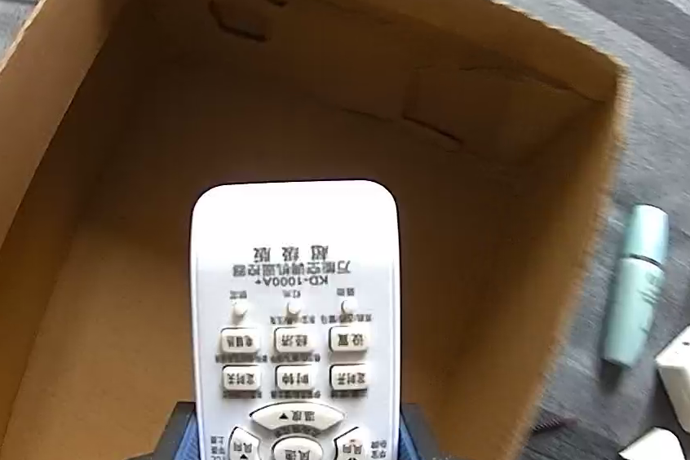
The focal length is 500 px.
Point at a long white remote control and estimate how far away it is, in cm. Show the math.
Pixel: (292, 267)
Edges: (199, 425), (397, 425)
Apparent size = 397 - 199 = 198 px
True size: about 4.5 cm
Depth = focal length * true size / apparent size = 500 * 4.5 / 198 = 11.4 cm
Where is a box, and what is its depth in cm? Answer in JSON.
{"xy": [183, 57], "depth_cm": 25.6}
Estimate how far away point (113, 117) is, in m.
0.240
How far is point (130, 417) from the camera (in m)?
0.245
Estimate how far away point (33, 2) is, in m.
0.282
